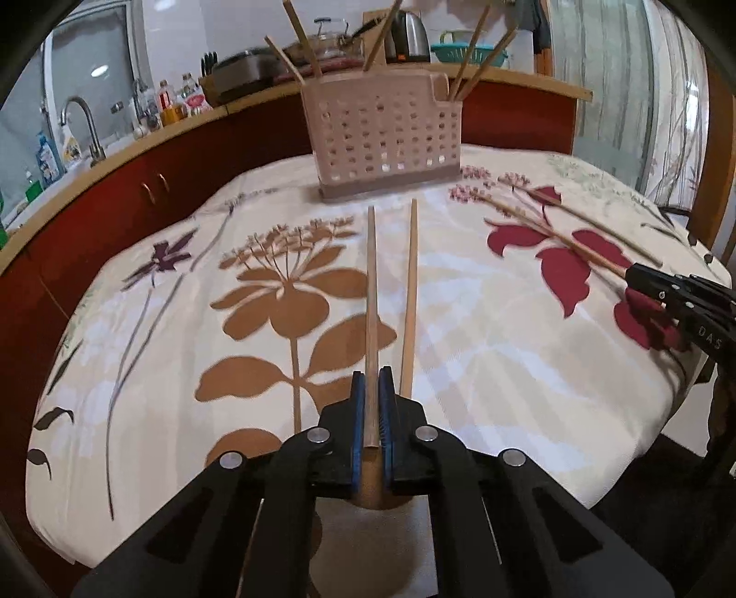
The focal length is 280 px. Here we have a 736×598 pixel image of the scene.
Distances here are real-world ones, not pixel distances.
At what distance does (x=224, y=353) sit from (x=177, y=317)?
0.08 m

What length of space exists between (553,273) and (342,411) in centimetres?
19.4

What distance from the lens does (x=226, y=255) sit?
262 mm

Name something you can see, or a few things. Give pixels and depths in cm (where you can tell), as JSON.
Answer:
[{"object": "wooden chopstick", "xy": [370, 294], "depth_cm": 18.0}, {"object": "glass door", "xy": [663, 92]}, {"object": "floral tablecloth", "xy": [483, 322], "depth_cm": 16.6}, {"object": "pink perforated utensil basket", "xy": [386, 134], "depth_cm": 26.4}]

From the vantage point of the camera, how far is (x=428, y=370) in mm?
148

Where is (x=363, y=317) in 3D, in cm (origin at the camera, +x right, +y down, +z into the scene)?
(-0.4, 0.5, 18.0)

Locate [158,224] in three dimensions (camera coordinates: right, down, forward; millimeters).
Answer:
(-585, -237, 594)

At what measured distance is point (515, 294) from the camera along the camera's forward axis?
17.8 centimetres

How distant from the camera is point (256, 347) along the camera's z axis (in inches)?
6.71

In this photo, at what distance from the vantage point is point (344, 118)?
0.24 metres

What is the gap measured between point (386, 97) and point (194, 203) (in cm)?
74.7

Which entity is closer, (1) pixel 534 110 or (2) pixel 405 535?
(2) pixel 405 535

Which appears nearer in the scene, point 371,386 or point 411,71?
point 371,386

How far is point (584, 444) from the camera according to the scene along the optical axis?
10.0 centimetres

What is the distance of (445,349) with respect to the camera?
15.6 centimetres

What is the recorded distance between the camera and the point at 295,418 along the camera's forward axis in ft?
0.45

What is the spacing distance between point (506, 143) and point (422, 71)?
54.7 cm

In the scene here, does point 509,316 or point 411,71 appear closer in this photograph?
point 509,316
